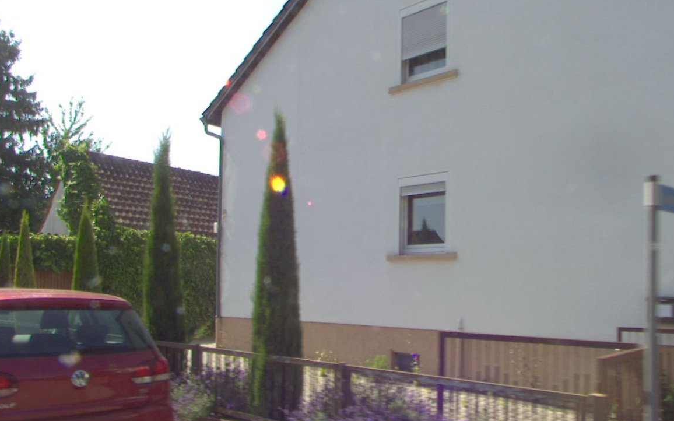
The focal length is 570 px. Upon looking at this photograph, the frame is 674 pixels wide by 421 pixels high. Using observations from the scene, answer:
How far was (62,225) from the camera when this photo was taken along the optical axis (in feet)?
61.3

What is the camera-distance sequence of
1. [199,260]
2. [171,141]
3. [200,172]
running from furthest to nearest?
[200,172], [199,260], [171,141]

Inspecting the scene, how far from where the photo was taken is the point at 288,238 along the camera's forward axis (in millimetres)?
5352

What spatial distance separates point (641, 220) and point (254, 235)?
293 inches

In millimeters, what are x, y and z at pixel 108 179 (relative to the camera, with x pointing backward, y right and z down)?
(-17935, -6968, -879)

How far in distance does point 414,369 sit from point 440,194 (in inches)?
109

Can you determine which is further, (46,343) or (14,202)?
(14,202)

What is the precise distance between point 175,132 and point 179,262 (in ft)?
4.75

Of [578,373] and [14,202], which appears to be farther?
[14,202]

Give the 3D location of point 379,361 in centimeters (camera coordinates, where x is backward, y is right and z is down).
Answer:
(-900, 68, 233)

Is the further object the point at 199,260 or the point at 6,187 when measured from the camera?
the point at 6,187

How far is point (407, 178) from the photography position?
9342 millimetres

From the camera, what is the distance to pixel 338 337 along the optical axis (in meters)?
10.0

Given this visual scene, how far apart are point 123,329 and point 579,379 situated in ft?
18.2

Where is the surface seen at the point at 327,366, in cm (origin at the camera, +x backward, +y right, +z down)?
(-965, -17, 258)

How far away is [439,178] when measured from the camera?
8934 millimetres

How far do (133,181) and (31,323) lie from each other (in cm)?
1516

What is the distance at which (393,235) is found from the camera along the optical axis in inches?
371

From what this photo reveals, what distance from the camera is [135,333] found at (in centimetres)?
459

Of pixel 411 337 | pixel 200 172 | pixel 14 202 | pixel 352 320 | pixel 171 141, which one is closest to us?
pixel 171 141

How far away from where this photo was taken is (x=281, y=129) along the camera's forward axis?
553 cm

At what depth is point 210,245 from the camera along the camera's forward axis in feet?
58.8

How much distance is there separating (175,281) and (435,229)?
624 cm
